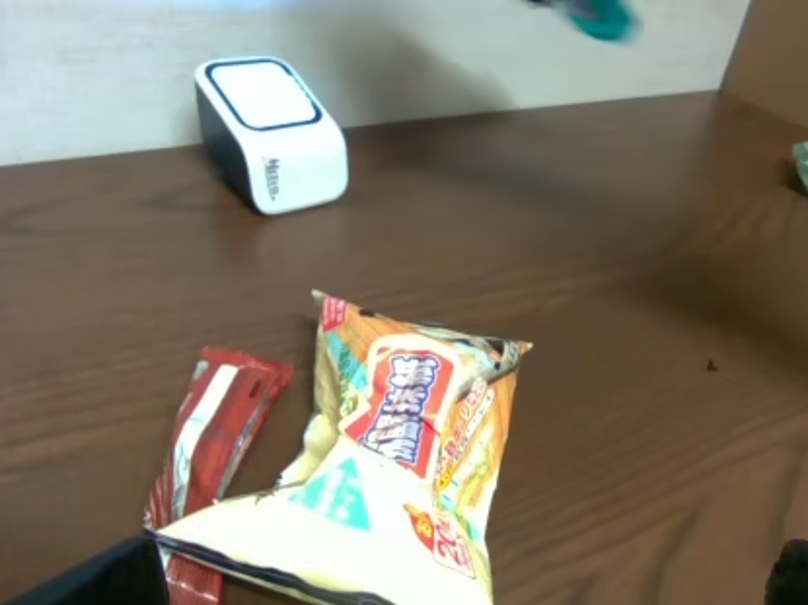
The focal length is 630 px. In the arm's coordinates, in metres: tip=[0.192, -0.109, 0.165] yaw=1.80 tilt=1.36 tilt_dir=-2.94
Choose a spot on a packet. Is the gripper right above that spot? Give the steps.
Packet: at (361, 537)
Spot straight below the gripper: below the image
Offset right in the image ≈ -0.021 m
Offset up in the image ≈ 0.086 m
Image right, in the arm's axes = (cos(yaw), sin(yaw)) = (cos(1.80), sin(1.80)) = (-0.227, 0.974)
Image up, in the arm's axes = (-sin(yaw), cos(yaw)) = (-0.974, -0.227)
Move = offset right · image right + offset up · image up = -0.021 · (-0.227, 0.974) + 0.086 · (-0.974, -0.227) = (-0.079, -0.040) m
Goal = tip + move = (0.192, -0.109) + (-0.079, -0.040) = (0.113, -0.149) m
Distance to move = √((-0.079)² + (-0.040)²) = 0.089 m
Lined up (within 0.02 m)? 0.089 ≥ 0.02, so no
